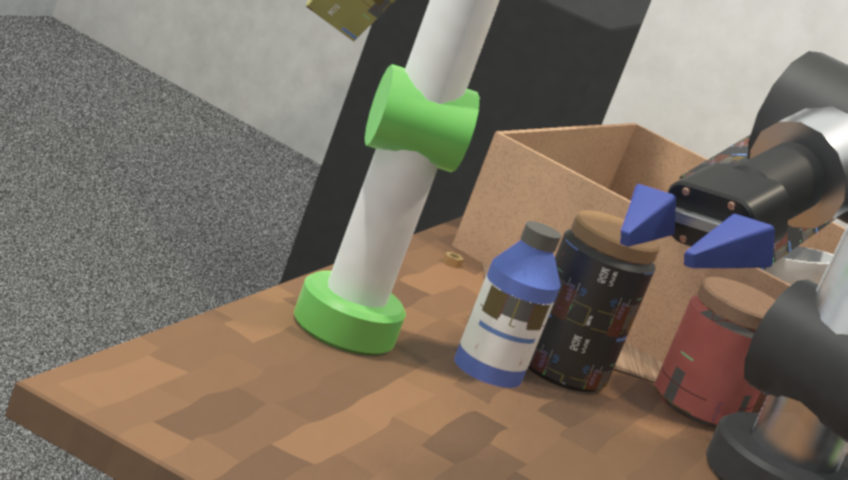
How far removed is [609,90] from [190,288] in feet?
3.18

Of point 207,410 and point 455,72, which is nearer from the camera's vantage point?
point 207,410

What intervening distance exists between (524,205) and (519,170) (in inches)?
1.30

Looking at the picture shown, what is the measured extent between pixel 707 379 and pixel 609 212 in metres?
0.21

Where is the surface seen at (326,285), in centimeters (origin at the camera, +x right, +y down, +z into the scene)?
(-7.7, 3.6, 149.6)

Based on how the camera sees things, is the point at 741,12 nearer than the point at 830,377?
No

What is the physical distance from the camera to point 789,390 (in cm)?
147.8

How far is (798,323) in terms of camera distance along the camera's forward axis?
1473mm

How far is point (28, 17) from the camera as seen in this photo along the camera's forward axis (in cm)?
528.1

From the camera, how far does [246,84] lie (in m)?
5.06

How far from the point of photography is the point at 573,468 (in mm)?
1422

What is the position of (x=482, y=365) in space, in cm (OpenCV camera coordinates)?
(4.7, 10.0, 151.8)

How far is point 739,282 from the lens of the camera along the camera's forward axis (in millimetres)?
1640

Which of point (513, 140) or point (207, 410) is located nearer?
point (207, 410)

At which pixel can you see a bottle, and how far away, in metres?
[511,309], 1.501 metres

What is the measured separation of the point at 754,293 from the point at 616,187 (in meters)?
0.45

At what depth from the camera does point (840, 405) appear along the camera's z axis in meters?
1.45

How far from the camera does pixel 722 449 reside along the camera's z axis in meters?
1.50
